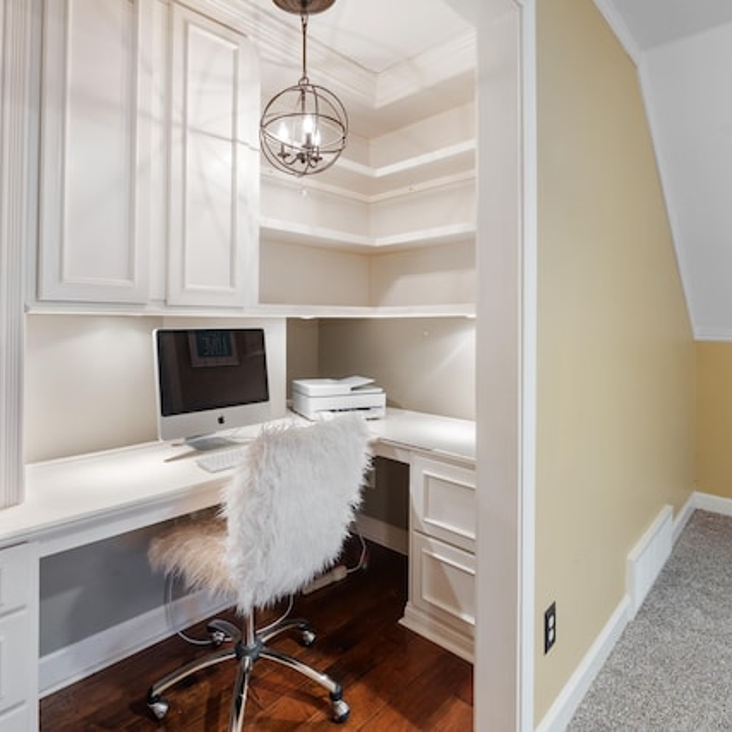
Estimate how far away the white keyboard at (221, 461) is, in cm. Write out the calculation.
Opposite edges: (197, 464), (247, 450)
Actual span ≈ 18.9 cm
Span in the image = √((247 - 197)² + (464 - 450)²) = 52 px
Focal length ≈ 510 px
Distance = focal length × actual span / span in the image = 510 × 18.9 / 52 = 185.4 cm
